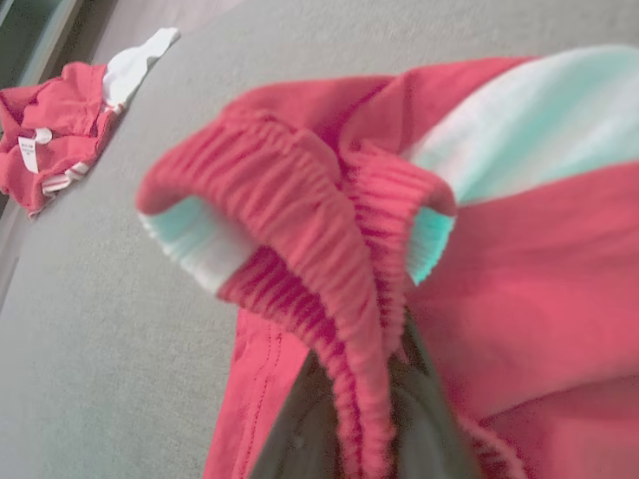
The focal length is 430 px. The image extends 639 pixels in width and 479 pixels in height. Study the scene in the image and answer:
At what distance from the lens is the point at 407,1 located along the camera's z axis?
23.6 centimetres

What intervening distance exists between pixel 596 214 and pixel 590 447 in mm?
63

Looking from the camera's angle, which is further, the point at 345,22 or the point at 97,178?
the point at 97,178

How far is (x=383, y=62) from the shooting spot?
22.5 cm

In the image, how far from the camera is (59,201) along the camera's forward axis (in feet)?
1.598

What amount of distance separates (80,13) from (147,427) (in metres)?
2.524

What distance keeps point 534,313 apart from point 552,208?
3.1 centimetres

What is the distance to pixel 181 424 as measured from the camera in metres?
0.229

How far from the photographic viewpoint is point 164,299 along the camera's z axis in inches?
10.82

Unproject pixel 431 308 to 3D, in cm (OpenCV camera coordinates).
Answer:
(3.5, 2.2, 13.1)

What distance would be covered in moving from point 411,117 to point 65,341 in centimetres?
34.0

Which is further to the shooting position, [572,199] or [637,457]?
[572,199]

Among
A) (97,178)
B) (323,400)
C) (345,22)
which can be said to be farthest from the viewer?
(97,178)

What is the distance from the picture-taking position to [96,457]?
28.0cm

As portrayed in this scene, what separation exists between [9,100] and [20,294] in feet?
0.696

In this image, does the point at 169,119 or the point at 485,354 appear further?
the point at 169,119

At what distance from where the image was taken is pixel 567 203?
11.7 centimetres

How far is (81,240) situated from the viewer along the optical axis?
39.7cm

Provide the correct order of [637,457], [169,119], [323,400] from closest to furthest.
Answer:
[323,400], [637,457], [169,119]

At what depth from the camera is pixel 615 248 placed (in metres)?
0.109

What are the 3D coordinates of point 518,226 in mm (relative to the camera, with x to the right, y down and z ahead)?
(59, -4, 122)

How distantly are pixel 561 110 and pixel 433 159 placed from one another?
3.9 cm

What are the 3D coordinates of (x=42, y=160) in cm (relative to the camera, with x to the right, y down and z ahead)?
(-28.8, -8.1, 47.8)
